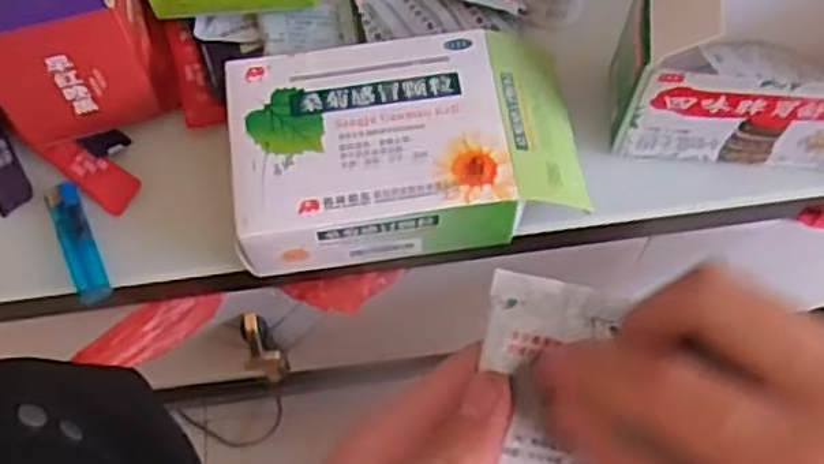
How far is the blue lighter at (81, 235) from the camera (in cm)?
51.2
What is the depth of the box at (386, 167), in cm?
48.8
